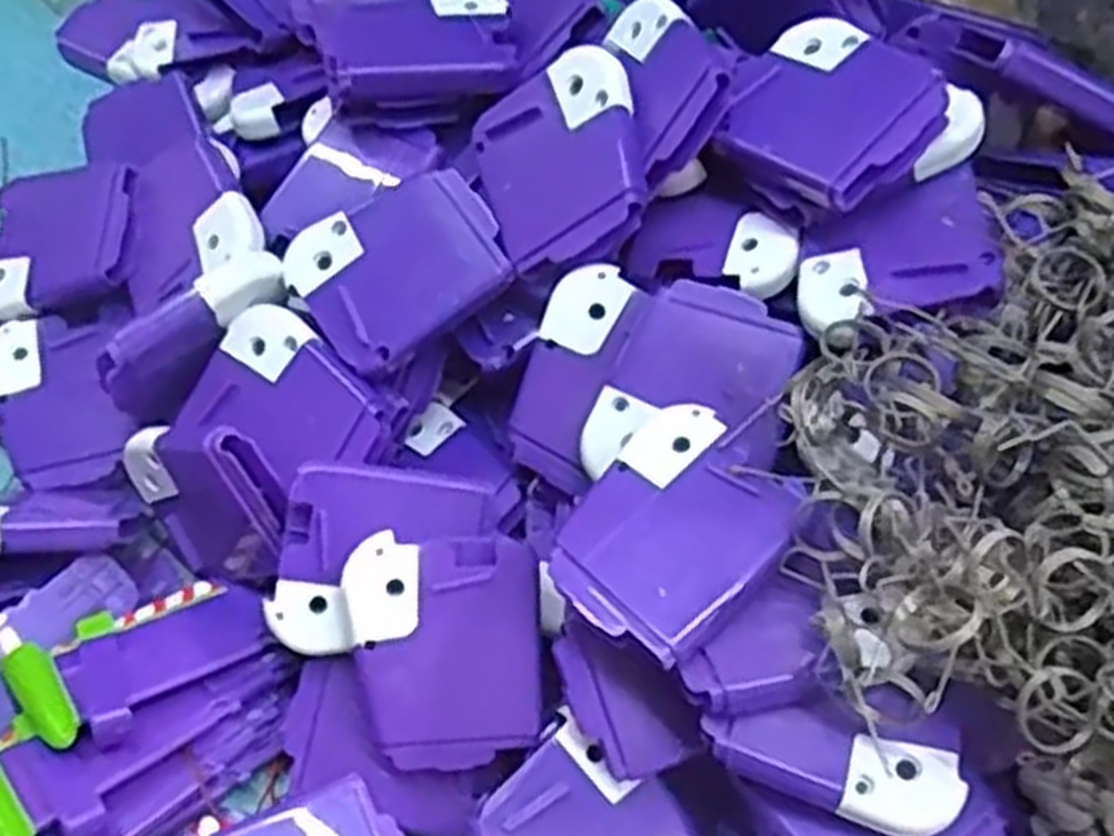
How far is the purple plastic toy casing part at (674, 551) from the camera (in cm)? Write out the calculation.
Endpoints: (739, 438), (577, 610)
Actual size: about 5.9 cm
Size in pixels = sqrt((739 - 577)^2 + (610 - 438)^2) = 236 px
Focal length: about 1110 px
Distance from the camera = focal length * actual size / size in pixels = 1110 * 5.9 / 236 = 27.8 cm
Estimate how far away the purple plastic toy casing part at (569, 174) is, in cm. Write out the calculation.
Endpoints: (558, 56), (603, 255)
Actual size: about 6.0 cm
Size in pixels = sqrt((603 - 558)^2 + (255 - 56)^2) = 204 px
Distance from the camera = focal length * actual size / size in pixels = 1110 * 6.0 / 204 = 32.6 cm
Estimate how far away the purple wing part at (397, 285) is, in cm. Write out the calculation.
Endpoints: (314, 321), (486, 202)
Actual size: about 6.3 cm
Size in pixels = sqrt((486 - 314)^2 + (321 - 202)^2) = 209 px
Distance from the camera = focal length * actual size / size in pixels = 1110 * 6.3 / 209 = 33.5 cm
